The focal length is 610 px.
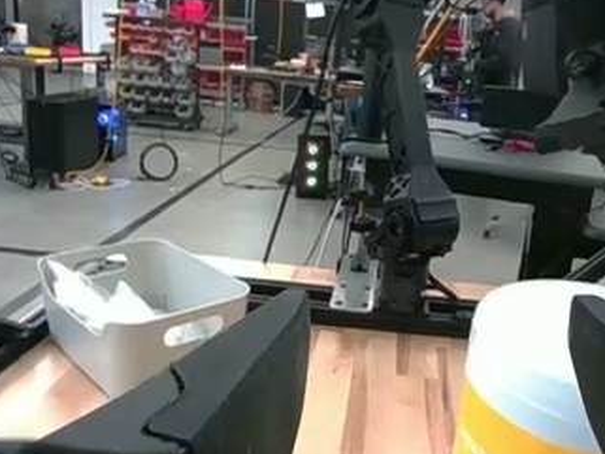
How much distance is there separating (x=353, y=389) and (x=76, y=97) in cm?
422.1

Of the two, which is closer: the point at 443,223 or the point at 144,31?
the point at 443,223

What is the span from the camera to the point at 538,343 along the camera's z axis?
224 millimetres

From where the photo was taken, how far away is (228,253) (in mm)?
3189

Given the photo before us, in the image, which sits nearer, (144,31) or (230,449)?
(230,449)

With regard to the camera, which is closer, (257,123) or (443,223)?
(443,223)

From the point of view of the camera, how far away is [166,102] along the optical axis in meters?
5.084

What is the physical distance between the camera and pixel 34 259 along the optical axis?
3.106 m

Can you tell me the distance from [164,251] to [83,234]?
2.869m

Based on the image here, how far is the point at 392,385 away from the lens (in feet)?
1.940

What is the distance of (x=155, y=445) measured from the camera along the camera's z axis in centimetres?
6.0

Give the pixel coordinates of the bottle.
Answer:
(579, 430)

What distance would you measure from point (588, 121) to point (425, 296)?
324mm

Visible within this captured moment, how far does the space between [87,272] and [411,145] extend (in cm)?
37.2

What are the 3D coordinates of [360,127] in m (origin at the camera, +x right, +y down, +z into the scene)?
(0.073, -0.121, 0.737)

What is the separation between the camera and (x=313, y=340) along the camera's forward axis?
677 mm

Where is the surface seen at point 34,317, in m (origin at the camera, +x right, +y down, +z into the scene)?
(-0.267, 0.091, 0.661)

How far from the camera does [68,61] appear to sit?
175.23 inches
